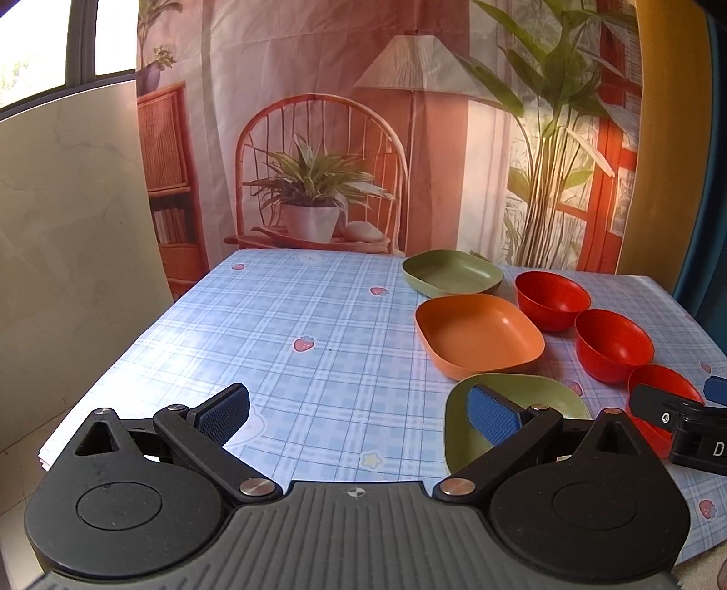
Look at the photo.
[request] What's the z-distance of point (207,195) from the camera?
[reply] The depth is 30.8in.
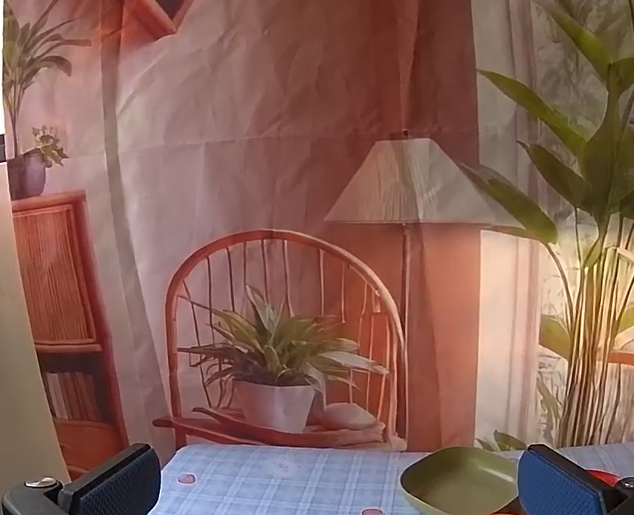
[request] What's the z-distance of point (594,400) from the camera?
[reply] The depth is 30.3in.
